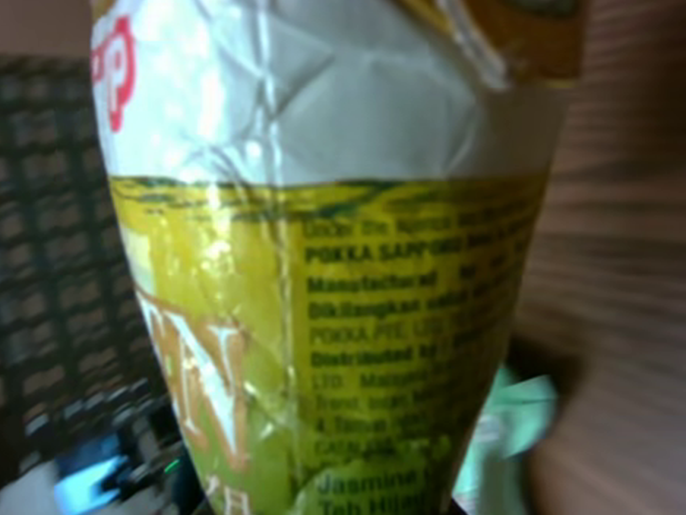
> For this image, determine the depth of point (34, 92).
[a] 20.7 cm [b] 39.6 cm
[b] 39.6 cm
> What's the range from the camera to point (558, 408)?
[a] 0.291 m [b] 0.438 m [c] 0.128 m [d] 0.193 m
[d] 0.193 m
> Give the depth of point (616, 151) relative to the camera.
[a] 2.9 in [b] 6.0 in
[b] 6.0 in
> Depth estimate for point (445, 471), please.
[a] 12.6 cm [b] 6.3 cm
[b] 6.3 cm
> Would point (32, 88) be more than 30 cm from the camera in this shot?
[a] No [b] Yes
[b] Yes
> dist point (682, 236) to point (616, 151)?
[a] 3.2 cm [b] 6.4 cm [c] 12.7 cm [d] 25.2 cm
[a] 3.2 cm
